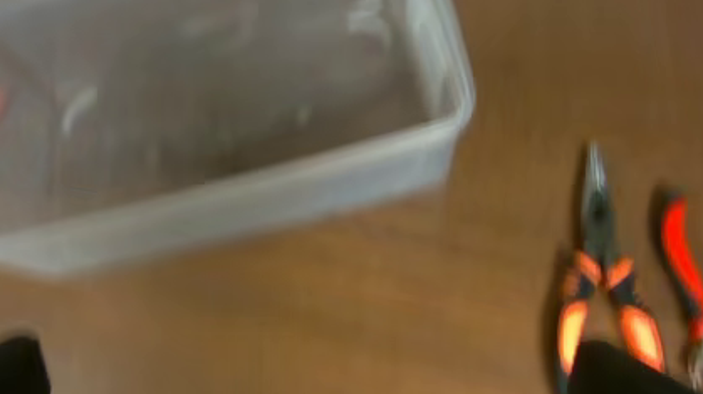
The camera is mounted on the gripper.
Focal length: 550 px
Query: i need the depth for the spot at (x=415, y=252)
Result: About 35.1 cm
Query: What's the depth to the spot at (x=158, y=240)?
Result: About 35.1 cm
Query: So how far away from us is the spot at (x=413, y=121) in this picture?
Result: About 38.4 cm
